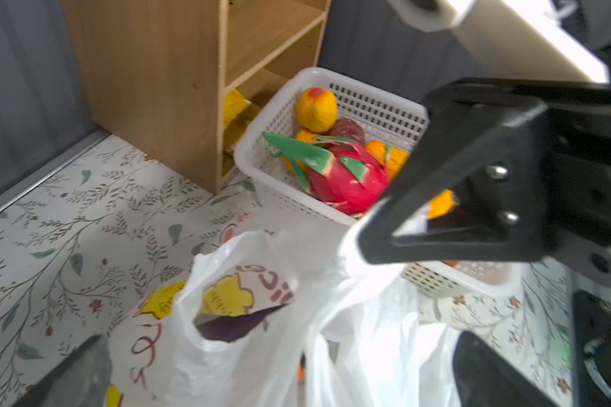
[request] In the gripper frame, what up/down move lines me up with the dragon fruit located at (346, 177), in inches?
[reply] down: 5.5
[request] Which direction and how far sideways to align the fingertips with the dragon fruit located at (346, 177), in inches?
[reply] right: 3.7
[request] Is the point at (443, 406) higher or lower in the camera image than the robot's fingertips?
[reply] lower
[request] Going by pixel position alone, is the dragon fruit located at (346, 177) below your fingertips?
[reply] no
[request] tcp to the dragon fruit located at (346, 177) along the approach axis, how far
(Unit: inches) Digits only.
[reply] 13.1
